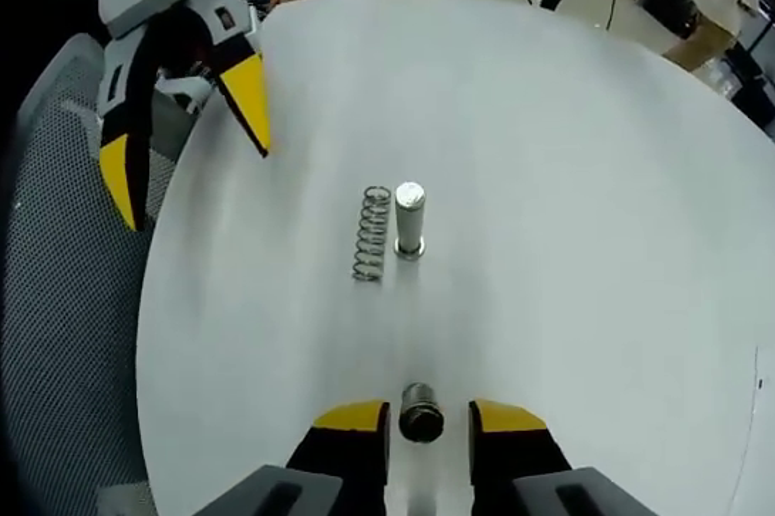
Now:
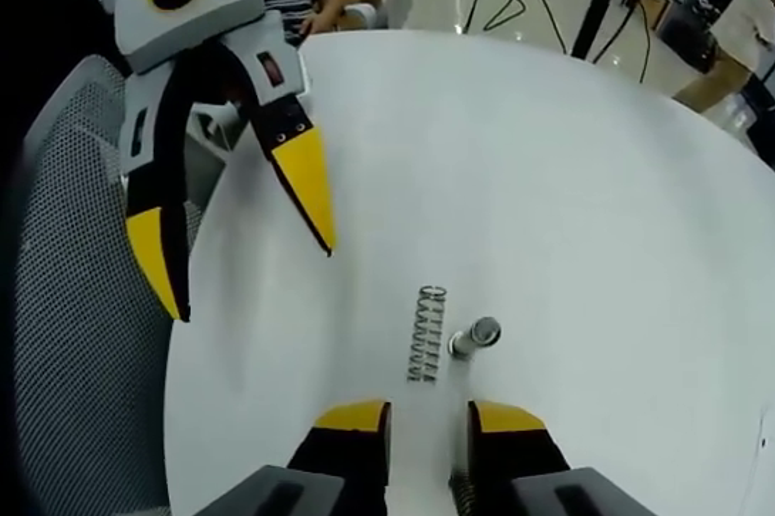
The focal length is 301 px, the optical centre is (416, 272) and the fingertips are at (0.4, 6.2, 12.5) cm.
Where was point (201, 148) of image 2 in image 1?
[174, 108]
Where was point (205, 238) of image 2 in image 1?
[174, 187]
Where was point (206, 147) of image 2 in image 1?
[180, 110]
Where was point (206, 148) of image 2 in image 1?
[180, 111]
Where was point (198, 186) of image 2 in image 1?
[171, 144]
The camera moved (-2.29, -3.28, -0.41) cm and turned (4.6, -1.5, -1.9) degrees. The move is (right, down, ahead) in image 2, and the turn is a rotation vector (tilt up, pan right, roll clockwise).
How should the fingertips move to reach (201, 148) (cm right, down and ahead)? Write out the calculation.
Same point in image 1: (174, 108)
Lens distortion: too large to triangulate
Depth ≈ 18.6 cm
Right of the camera ≈ -17.8 cm
Down from the camera ≈ -10.2 cm
Offset = (right, down, depth) − fingertips = (-17.8, -10.2, 18.6) − (0.4, 6.2, 12.5) = (-18.2, -16.4, 6.1) cm
Between the fingers? no
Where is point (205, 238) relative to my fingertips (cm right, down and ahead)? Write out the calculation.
Same point in image 1: (174, 187)
Lens distortion: too large to triangulate
Depth ≈ 18.7 cm
Right of the camera ≈ -16.1 cm
Down from the camera ≈ -2.6 cm
Offset = (right, down, depth) − fingertips = (-16.1, -2.6, 18.7) − (0.4, 6.2, 12.5) = (-16.5, -8.8, 6.2) cm
Between the fingers? no
